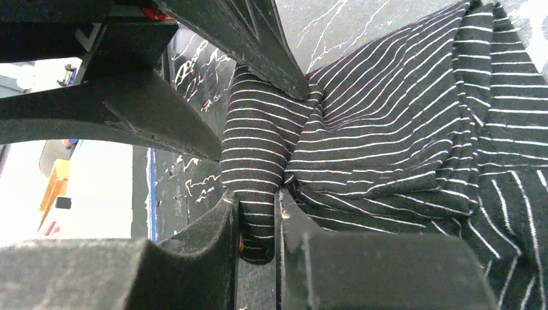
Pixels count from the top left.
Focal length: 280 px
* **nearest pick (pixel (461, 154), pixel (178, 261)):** Pixel (178, 261).
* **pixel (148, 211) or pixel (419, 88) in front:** Pixel (419, 88).
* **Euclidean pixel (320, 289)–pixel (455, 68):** 11.0 cm.
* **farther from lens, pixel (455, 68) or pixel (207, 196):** Pixel (207, 196).
